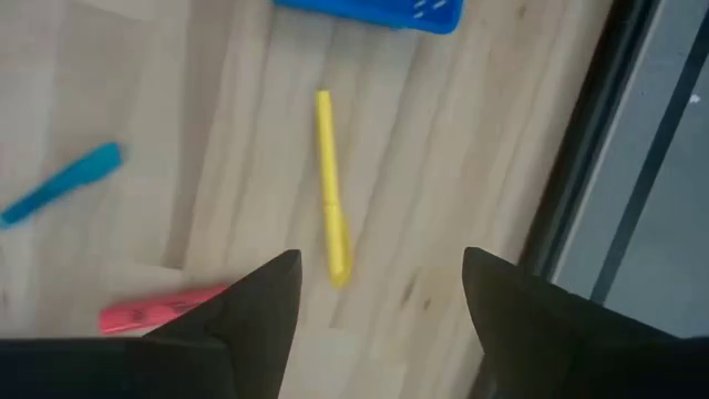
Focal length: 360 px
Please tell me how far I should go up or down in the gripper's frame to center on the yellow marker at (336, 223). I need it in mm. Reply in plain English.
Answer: Go 46 millimetres down.
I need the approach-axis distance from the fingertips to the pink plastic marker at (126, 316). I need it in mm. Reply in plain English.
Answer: Approx. 99 millimetres.
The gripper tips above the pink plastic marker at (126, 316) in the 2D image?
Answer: Yes.
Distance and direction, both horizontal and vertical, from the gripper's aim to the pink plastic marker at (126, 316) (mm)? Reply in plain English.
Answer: That's 160 millimetres left and 99 millimetres down.
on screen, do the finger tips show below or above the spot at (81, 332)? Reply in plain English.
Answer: In the photo, the finger tips are above the spot at (81, 332).
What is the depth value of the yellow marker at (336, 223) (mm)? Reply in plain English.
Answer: It's roughly 250 millimetres from the lens.
